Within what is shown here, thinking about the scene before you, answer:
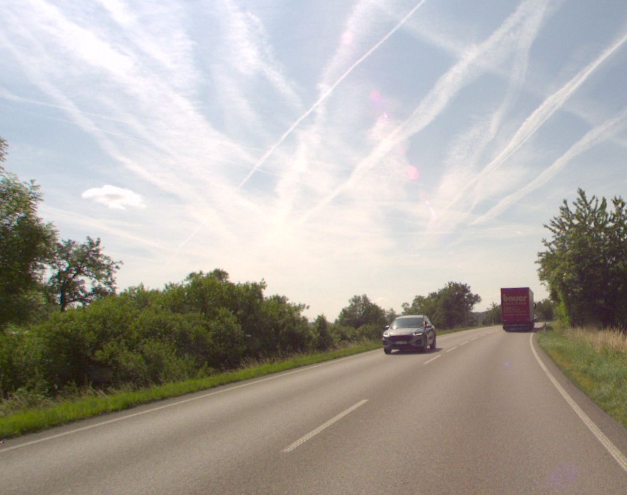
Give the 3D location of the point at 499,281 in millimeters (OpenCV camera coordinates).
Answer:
(16156, 2735, 46486)

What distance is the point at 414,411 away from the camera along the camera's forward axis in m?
8.62

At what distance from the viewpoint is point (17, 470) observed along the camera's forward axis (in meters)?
6.93

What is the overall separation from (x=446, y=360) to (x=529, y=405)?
1023 centimetres

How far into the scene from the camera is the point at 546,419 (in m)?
7.20

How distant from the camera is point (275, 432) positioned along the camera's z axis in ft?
25.6

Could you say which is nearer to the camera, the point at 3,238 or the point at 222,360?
the point at 3,238

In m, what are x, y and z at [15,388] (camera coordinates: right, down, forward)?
(-11.35, 5.76, 26.41)

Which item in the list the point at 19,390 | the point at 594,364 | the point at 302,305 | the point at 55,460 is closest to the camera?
the point at 55,460

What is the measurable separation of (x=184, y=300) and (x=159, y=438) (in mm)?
20797

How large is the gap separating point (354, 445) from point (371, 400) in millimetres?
3671

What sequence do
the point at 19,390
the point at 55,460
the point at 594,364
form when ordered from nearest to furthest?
1. the point at 55,460
2. the point at 594,364
3. the point at 19,390

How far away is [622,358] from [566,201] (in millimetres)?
23405

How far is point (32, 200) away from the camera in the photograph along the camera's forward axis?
71.2ft

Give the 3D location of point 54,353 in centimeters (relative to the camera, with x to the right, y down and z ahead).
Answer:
(-974, 436, 2593)

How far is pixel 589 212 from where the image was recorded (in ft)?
107

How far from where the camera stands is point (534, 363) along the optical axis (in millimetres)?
15966

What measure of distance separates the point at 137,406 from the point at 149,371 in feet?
40.9

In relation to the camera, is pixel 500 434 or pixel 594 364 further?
pixel 594 364

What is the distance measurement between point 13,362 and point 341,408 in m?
20.0

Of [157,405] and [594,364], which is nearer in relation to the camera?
[157,405]

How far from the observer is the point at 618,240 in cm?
3147

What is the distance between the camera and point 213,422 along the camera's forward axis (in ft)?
29.4
